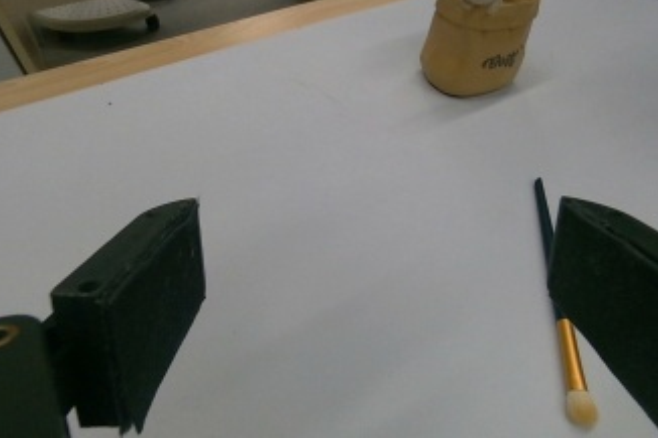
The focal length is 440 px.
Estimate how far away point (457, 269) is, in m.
0.251
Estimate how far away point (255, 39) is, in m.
0.487
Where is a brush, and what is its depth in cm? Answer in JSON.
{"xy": [582, 412], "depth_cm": 19.2}
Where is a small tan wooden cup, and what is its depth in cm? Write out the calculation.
Location: (471, 55)
Opposite edges: (433, 20), (524, 46)
Span in pixels = sqrt((524 - 433)**2 + (46 - 20)**2) = 95 px
Real span ~ 7.5 cm
Distance = focal length * real span / span in pixels = 440 * 7.5 / 95 = 34.7 cm
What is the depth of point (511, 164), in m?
0.311
